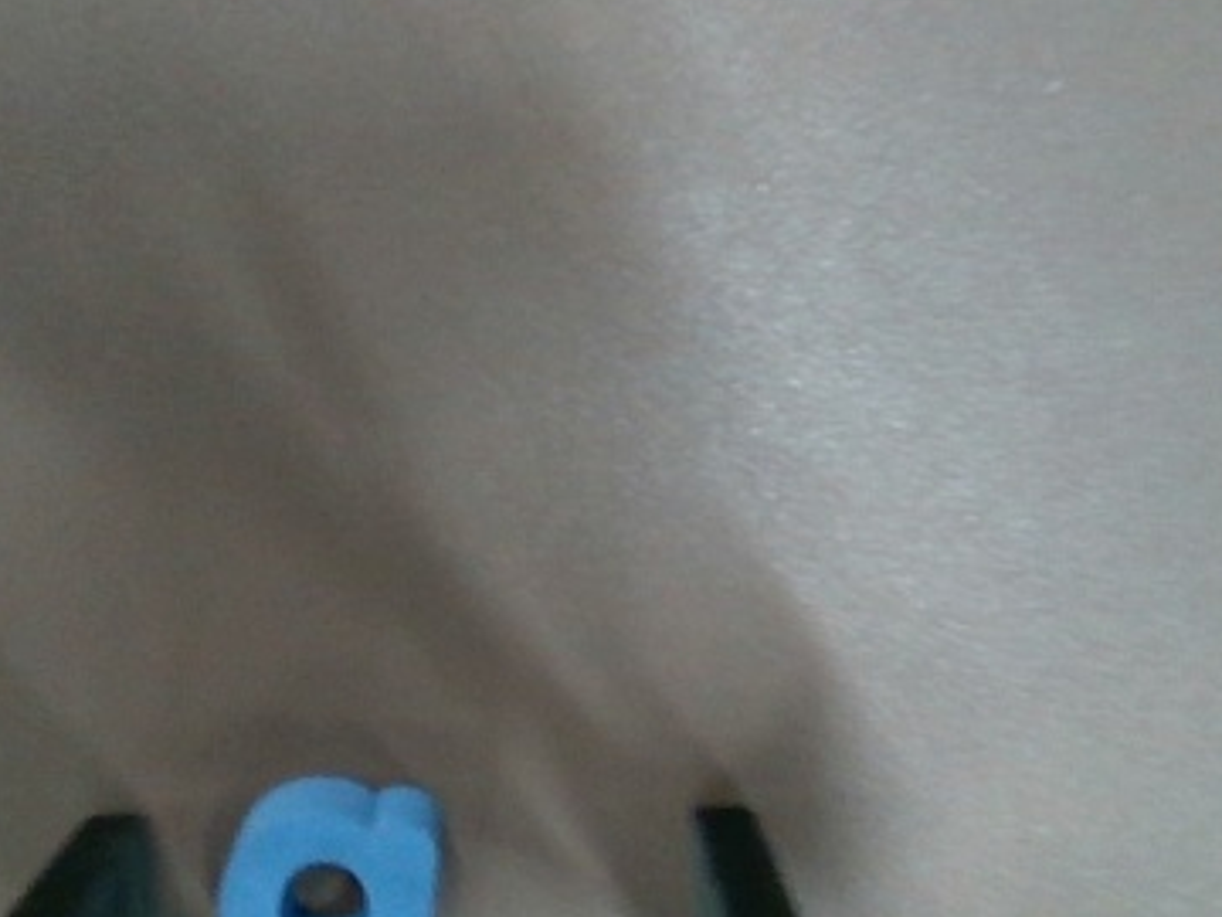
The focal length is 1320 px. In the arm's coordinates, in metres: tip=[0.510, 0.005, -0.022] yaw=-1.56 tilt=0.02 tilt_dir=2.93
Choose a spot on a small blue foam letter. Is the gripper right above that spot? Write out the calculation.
Small blue foam letter: pixel (330, 888)
Spot straight below the gripper: (419, 863)
Error right in the image ≈ -0.009 m
Error up in the image ≈ 0.005 m
Image right, in the arm's axes = (cos(yaw), sin(yaw)) = (cos(-1.56), sin(-1.56)) = (0.011, -1.000)
Image up, in the arm's axes = (-sin(yaw), cos(yaw)) = (1.000, 0.011)
Move = error right × image right + error up × image up = -0.009 × (0.011, -1.000) + 0.005 × (1.000, 0.011) = (0.005, 0.009) m
Target = tip + move = (0.510, 0.005) + (0.005, 0.009) = (0.515, 0.014) m
Length of the move = √(0.005² + 0.009²) = 0.010 m
Lined up (within 0.02 m)? 0.010 < 0.02, so yes
